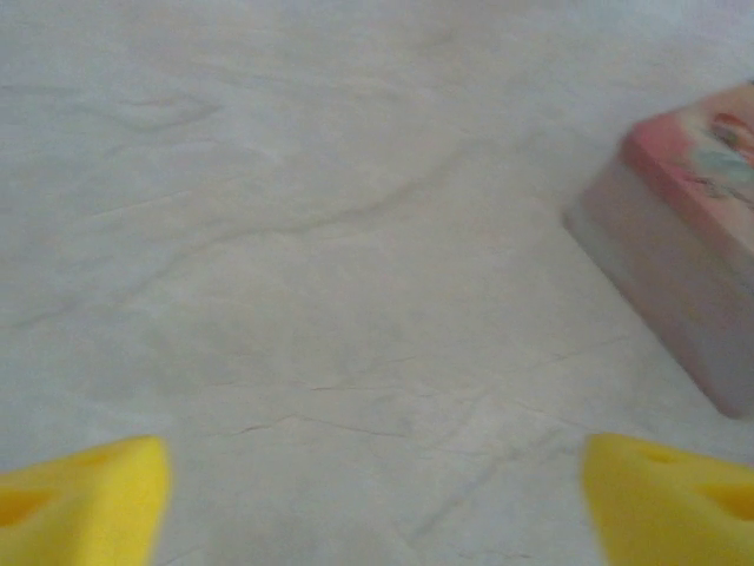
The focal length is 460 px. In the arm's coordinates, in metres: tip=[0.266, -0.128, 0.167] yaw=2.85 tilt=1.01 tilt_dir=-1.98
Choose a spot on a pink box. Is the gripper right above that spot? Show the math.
Pink box: pixel (672, 248)
Going straight down, the gripper lands at: (313, 521)
Gap right in the picture ≈ 0.198 m
Gap up in the picture ≈ 0.140 m
Picture right, in the arm's axes = (cos(yaw), sin(yaw)) = (cos(2.85), sin(2.85)) = (-0.958, 0.287)
Picture up, in the arm's axes = (-sin(yaw), cos(yaw)) = (-0.287, -0.958)
Move = gap right · picture right + gap up · picture up = 0.198 · (-0.958, 0.287) + 0.140 · (-0.287, -0.958) = (-0.230, -0.077) m
New position = tip + move = (0.266, -0.128) + (-0.230, -0.077) = (0.036, -0.205) m
Length of the move = √((-0.230)² + (-0.077)²) = 0.243 m
Lined up (within 0.02 m)? 0.243 ≥ 0.02, so no
